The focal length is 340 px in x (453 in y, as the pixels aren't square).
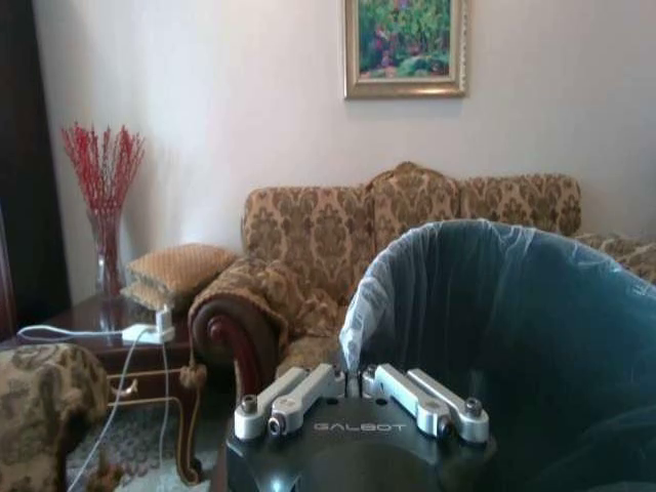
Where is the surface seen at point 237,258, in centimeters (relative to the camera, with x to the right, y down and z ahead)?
(-53.7, 4.4, 190.0)

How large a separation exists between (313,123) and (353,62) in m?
0.39

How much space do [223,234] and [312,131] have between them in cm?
76.3

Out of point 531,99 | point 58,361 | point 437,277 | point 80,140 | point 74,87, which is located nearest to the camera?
point 437,277

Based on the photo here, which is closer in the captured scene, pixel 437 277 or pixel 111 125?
pixel 437 277

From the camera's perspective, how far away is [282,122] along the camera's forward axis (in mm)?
2145

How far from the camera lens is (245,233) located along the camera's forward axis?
1890mm

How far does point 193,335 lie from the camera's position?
1307 mm

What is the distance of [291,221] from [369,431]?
177.6 centimetres

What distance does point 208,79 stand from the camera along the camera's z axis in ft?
6.84

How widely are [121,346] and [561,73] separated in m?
2.86

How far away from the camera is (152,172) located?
2.11 m

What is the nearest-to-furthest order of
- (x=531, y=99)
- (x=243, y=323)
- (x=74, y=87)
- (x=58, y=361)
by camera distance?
(x=58, y=361)
(x=243, y=323)
(x=74, y=87)
(x=531, y=99)

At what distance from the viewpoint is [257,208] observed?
188.0 centimetres

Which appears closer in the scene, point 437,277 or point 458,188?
point 437,277

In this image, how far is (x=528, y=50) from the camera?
2.22 metres

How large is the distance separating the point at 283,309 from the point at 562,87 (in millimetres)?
2213

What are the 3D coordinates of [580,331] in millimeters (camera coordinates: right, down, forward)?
(173, 43, 229)

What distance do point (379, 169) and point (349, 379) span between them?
211.5cm

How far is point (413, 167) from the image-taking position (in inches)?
84.49

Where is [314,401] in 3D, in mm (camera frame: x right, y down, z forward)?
(-8, 53, 153)

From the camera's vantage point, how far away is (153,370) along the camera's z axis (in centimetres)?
138.9

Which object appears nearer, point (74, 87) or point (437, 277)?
point (437, 277)
